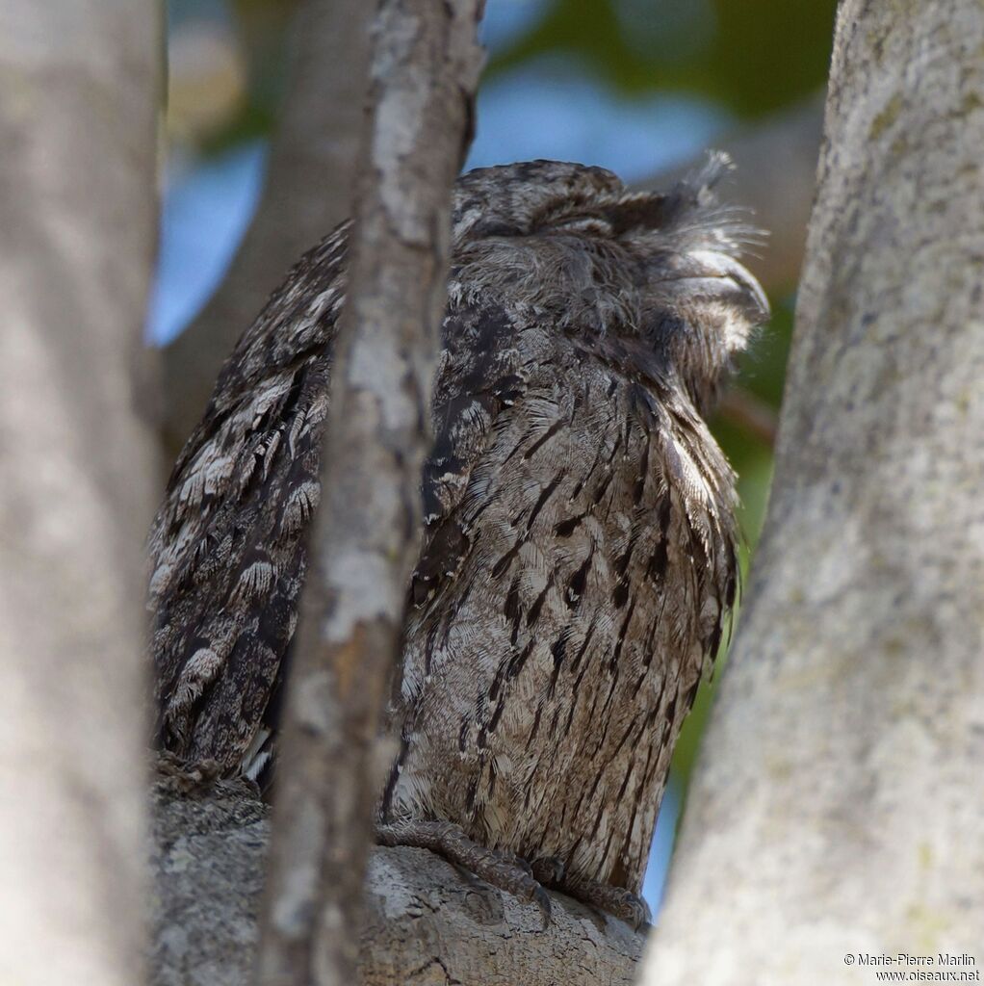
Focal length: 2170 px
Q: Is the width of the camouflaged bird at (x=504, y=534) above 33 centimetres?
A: no
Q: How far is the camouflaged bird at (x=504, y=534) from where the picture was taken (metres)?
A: 0.687 metres
